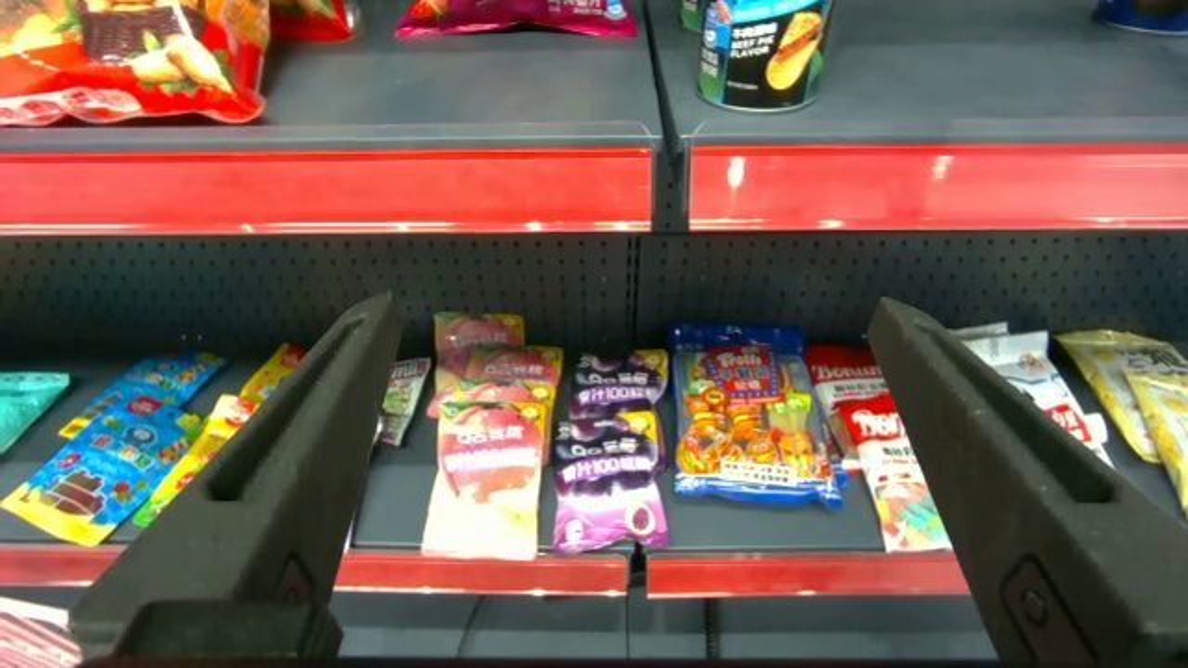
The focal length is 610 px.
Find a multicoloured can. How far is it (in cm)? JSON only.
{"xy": [765, 36], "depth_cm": 29.7}
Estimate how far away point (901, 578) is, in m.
0.590
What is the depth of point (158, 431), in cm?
68.9
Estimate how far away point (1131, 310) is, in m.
0.761
